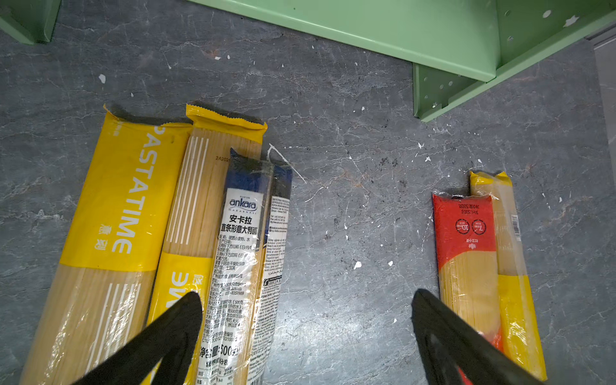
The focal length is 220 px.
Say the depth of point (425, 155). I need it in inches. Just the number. 13.7
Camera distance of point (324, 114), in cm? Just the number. 31.3
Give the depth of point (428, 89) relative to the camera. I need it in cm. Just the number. 33.1
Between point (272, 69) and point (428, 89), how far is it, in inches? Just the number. 9.3
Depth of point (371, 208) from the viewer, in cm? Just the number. 31.2
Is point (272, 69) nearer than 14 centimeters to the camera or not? No.
